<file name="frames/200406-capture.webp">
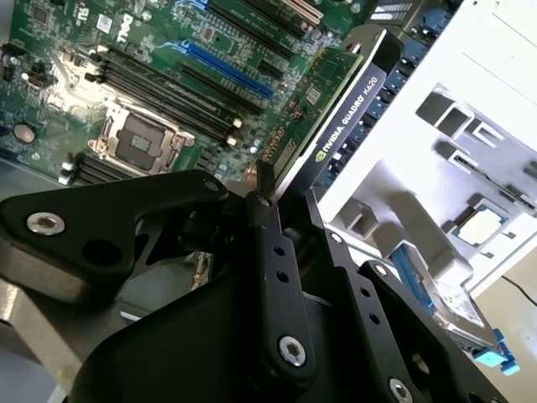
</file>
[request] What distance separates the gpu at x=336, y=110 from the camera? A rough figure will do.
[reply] Approximately 12 centimetres.
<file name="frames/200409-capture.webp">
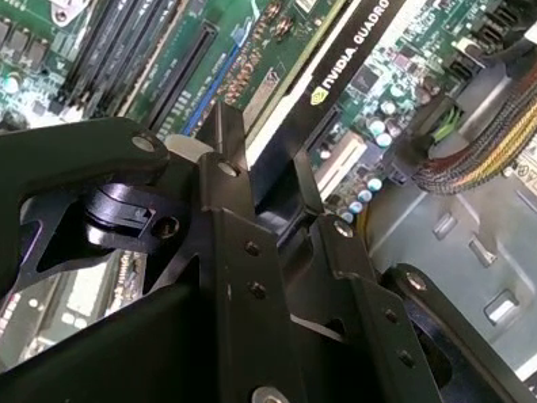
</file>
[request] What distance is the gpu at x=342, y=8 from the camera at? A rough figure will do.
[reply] Approximately 12 centimetres.
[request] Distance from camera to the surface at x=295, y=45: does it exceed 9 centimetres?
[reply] Yes.
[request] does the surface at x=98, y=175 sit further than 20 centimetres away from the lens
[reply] No.
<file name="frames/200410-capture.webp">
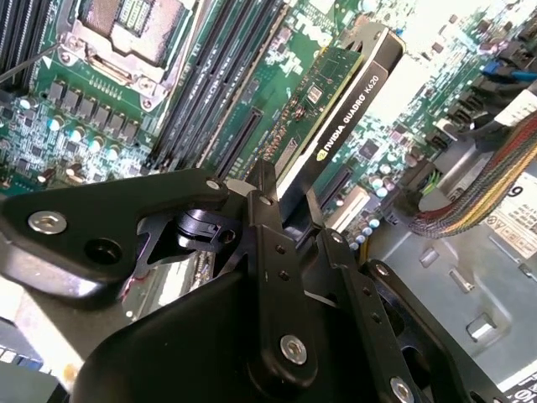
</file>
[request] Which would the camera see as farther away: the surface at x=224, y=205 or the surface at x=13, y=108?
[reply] The surface at x=13, y=108.
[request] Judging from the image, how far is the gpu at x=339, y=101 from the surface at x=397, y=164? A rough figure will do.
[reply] Approximately 15 centimetres.
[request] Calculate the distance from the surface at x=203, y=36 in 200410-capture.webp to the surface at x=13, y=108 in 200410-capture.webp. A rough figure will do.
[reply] Approximately 14 centimetres.
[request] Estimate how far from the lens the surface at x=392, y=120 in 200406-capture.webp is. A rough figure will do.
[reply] Approximately 20 centimetres.
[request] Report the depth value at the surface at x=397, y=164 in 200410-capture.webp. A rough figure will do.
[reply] Approximately 26 centimetres.
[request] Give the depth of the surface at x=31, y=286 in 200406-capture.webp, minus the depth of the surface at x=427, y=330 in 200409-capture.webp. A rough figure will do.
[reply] -5 centimetres.
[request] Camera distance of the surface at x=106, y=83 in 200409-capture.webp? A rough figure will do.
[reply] Approximately 28 centimetres.
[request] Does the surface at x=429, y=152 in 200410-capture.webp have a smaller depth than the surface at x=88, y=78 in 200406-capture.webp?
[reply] Yes.
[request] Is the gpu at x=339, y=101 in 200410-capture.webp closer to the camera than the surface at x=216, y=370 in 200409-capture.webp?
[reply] No.
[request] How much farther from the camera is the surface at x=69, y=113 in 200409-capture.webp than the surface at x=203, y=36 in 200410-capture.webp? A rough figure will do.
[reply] 6 centimetres.
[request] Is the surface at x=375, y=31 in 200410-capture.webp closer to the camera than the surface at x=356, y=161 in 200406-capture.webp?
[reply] Yes.
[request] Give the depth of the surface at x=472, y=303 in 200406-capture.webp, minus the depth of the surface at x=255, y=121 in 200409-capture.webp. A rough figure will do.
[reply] 26 centimetres.
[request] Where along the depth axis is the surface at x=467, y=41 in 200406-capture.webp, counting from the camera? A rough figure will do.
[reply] Approximately 18 centimetres.
